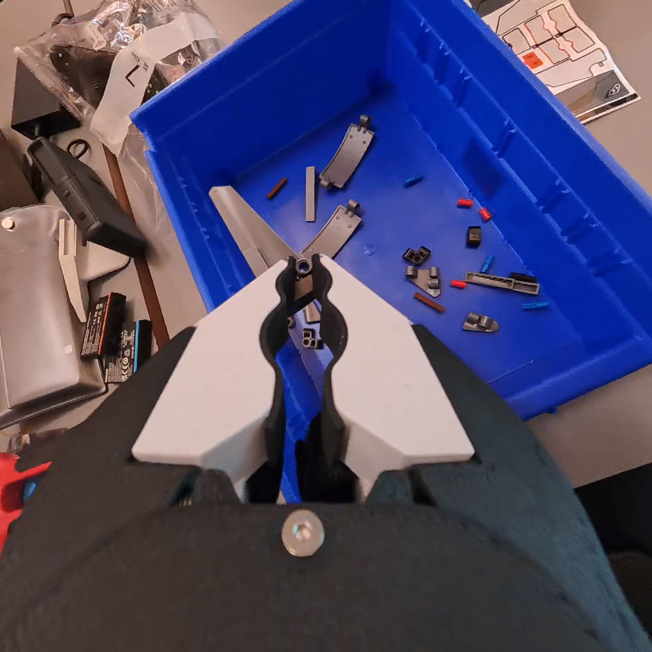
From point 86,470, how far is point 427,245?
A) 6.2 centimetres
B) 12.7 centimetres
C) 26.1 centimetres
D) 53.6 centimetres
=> C
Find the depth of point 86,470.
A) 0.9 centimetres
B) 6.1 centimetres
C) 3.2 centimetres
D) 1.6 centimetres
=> B
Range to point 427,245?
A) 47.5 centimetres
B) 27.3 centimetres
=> B
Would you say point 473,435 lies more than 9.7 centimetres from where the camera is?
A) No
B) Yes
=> A
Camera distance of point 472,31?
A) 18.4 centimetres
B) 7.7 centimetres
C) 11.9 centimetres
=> A
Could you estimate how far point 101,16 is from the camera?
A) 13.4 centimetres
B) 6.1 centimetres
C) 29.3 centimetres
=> C
